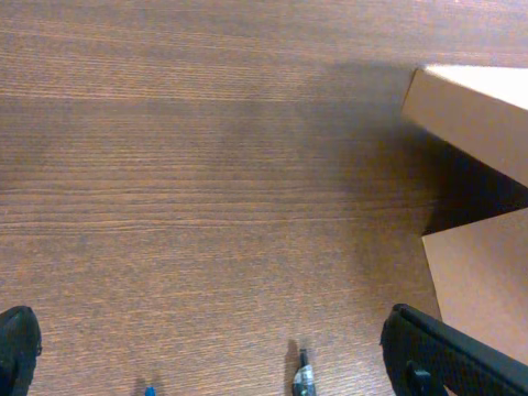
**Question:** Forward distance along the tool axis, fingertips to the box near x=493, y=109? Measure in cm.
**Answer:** About 14.7 cm

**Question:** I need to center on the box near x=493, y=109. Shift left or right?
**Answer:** Right

